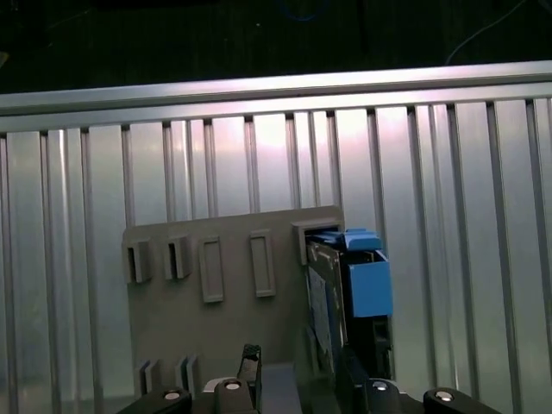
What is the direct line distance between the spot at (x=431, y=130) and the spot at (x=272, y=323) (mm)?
240 millimeters
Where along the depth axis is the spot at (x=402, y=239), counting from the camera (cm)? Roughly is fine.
33 centimeters
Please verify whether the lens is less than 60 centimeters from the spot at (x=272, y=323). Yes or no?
yes
